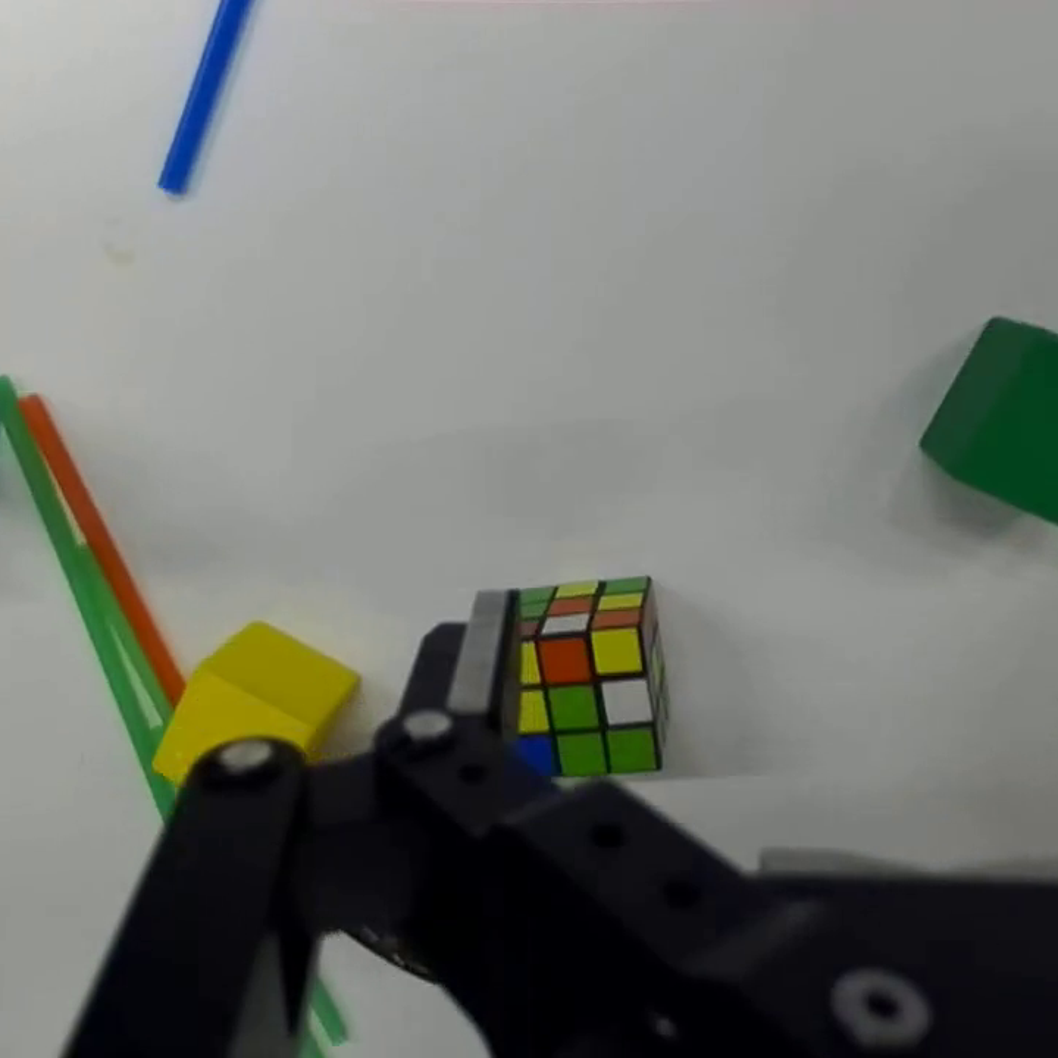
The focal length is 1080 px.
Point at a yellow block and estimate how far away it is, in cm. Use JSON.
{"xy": [271, 688], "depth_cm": 39.6}
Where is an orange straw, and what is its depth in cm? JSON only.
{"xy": [36, 413], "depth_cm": 40.8}
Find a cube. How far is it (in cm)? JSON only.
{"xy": [1054, 420], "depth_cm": 32.1}
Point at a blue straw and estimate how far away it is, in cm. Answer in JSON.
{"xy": [180, 156], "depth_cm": 37.7}
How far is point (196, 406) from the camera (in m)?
0.400
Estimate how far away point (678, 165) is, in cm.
36.0
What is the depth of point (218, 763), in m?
0.105
